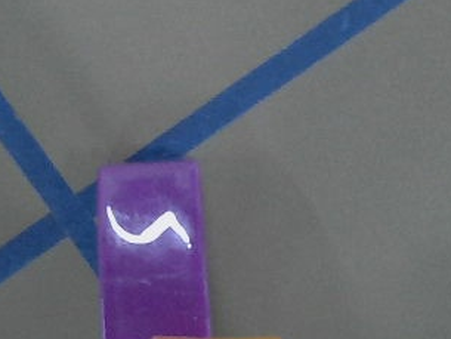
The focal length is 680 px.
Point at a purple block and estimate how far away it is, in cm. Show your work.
Position in the image: (151, 225)
Opposite edges: (104, 329), (209, 323)
Apparent span = √((209 − 104)² + (329 − 323)²) = 105 px
Actual span ≈ 3.0 cm
Distance = focal length × actual span / apparent span = 680 × 3.0 / 105 = 19.4 cm
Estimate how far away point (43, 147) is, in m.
0.226
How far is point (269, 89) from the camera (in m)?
0.223
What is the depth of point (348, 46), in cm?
22.1
